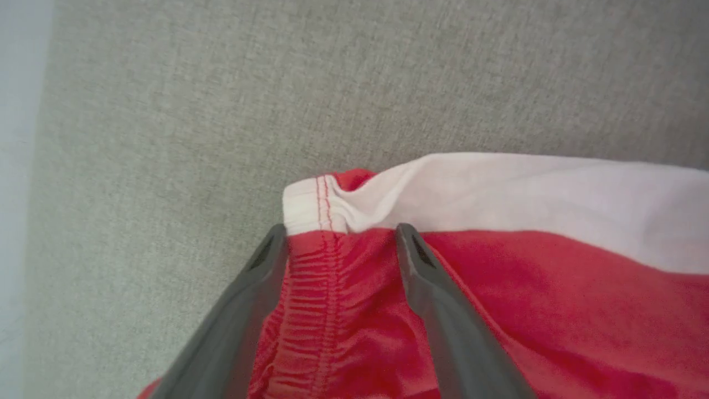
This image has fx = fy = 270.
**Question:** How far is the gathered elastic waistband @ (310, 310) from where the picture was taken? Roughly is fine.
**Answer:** Approx. 10 cm.

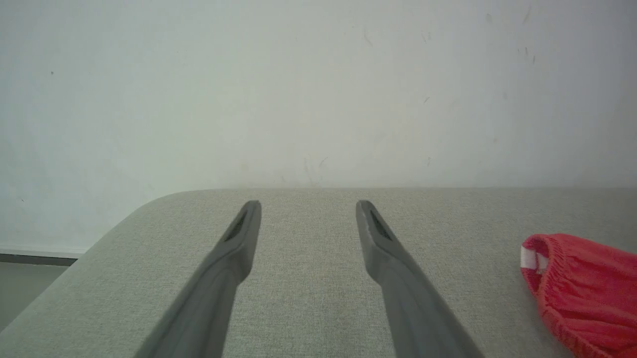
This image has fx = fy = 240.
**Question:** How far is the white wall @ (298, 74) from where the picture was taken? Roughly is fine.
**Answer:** Approx. 45 cm.

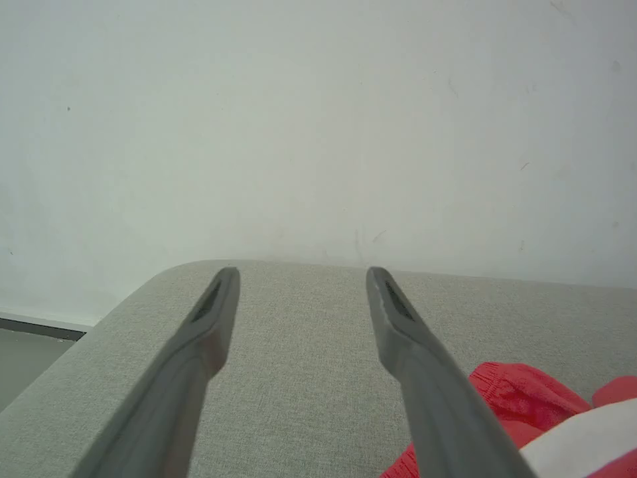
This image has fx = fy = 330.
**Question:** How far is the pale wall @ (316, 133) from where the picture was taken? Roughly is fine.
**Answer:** Approx. 50 cm.

